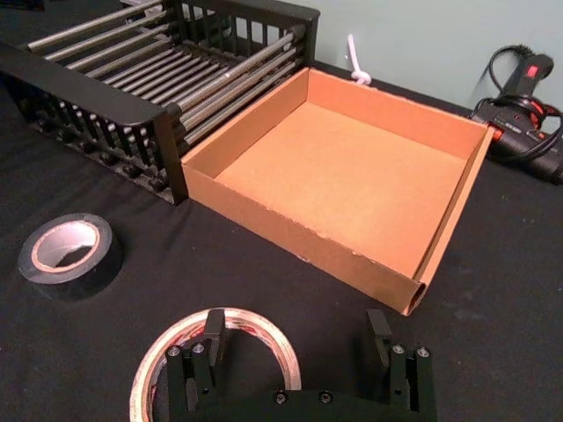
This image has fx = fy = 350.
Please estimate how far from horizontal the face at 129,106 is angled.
0 degrees
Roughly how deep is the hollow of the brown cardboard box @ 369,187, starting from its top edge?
3.8 centimetres
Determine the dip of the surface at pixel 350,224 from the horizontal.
0 degrees
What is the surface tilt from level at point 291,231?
89 degrees
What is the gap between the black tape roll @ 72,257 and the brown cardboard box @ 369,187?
6.6 centimetres
